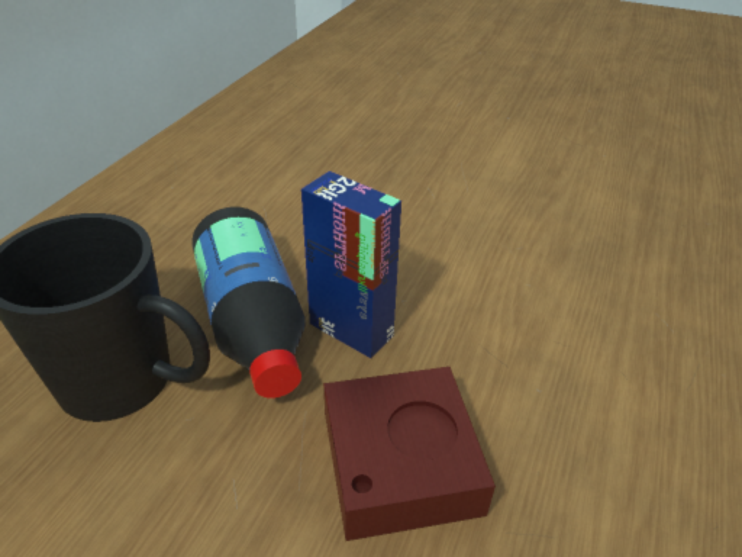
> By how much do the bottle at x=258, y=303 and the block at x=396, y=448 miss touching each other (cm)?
1.6 centimetres.
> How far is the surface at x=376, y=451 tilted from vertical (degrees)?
90°.
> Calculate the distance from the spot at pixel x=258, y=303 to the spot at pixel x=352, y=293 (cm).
6.2 centimetres.
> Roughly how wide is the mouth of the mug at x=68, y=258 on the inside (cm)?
8.3 centimetres.
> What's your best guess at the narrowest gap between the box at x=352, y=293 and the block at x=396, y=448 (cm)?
4.2 centimetres.
